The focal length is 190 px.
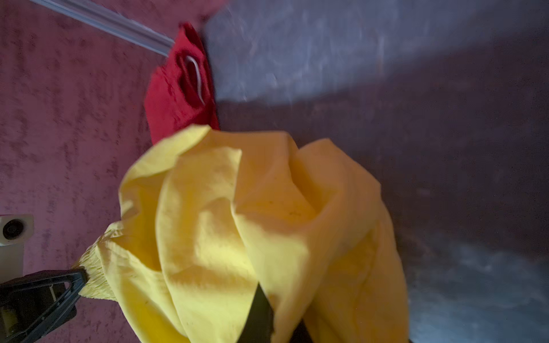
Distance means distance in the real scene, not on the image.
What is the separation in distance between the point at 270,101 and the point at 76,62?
53.6 centimetres

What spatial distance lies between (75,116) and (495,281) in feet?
2.339

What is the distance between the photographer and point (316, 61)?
178 millimetres

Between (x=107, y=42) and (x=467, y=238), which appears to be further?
(x=107, y=42)

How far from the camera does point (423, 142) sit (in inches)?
4.58

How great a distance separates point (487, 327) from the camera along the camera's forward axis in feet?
0.308

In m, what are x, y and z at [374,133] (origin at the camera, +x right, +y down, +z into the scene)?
(0.074, -0.022, 0.137)

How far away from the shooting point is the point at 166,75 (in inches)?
14.60

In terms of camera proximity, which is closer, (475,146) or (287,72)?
(475,146)

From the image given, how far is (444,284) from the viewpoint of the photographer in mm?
106

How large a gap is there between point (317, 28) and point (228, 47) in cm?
17.8

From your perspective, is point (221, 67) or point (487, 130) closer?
point (487, 130)

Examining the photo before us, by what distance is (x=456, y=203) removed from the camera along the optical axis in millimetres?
104

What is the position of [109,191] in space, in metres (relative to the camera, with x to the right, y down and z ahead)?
(-0.448, 0.065, 0.533)

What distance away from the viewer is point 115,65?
0.501 m

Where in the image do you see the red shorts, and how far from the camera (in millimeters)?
(177, 97), 351 millimeters

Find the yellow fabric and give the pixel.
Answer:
(238, 222)

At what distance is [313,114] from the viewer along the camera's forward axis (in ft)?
0.582

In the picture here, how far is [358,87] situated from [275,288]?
0.462 ft
